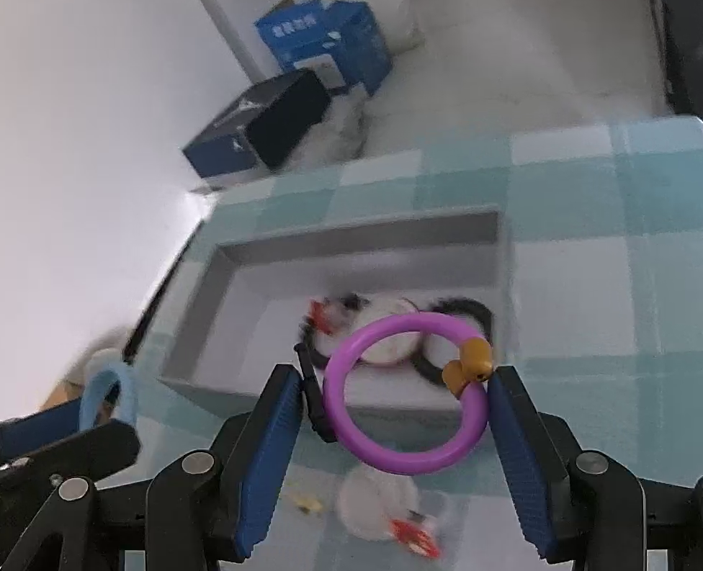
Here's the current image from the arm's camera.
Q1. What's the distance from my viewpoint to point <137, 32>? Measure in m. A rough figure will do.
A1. 0.93 metres

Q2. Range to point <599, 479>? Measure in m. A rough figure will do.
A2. 0.07 metres

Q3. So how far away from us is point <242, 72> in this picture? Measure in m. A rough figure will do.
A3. 1.26 metres

